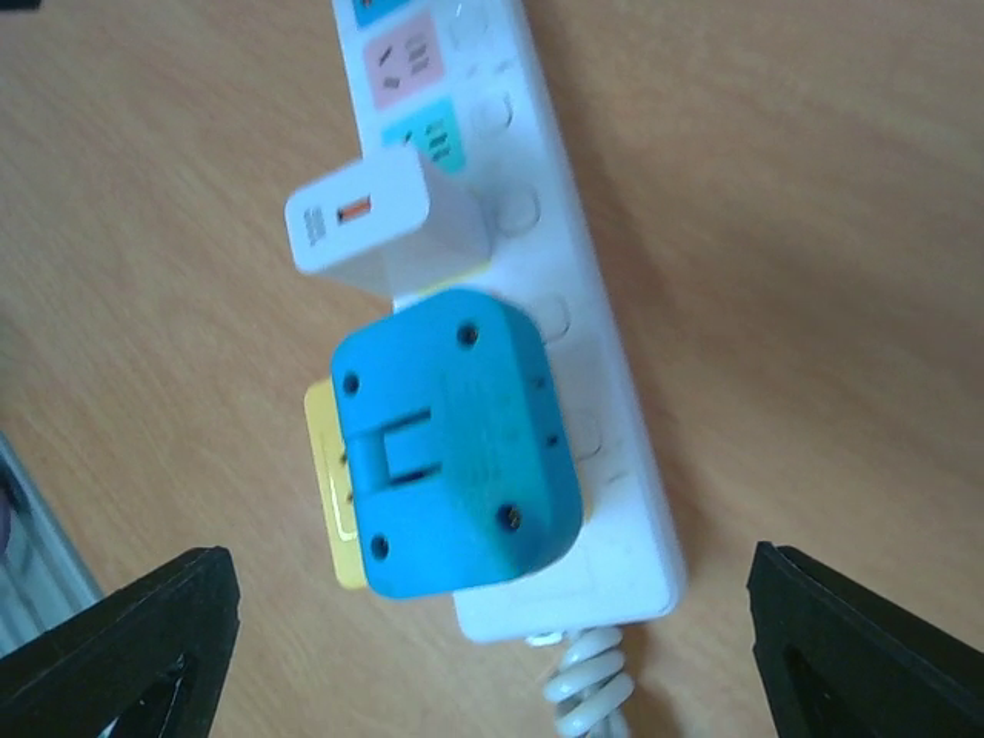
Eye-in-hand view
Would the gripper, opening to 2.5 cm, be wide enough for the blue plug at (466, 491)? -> No.
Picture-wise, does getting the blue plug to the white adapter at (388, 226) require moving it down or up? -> up
